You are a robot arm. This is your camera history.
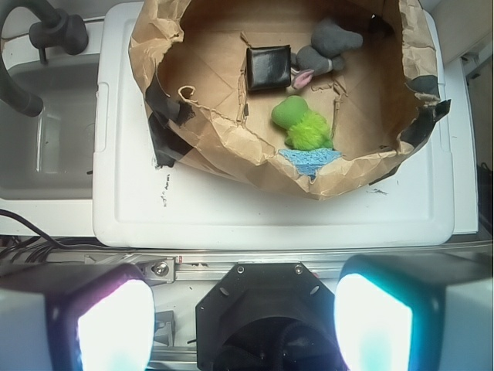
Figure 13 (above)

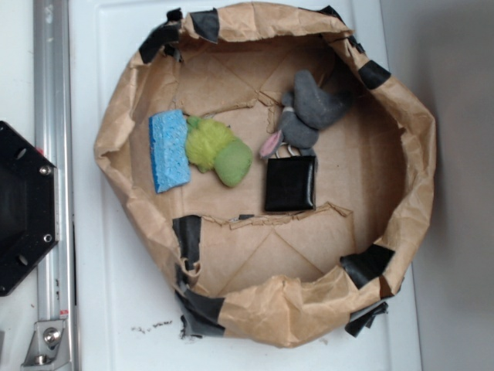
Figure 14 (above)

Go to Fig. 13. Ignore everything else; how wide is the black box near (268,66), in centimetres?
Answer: 4.8 centimetres
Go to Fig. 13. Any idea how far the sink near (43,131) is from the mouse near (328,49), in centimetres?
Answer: 36.8 centimetres
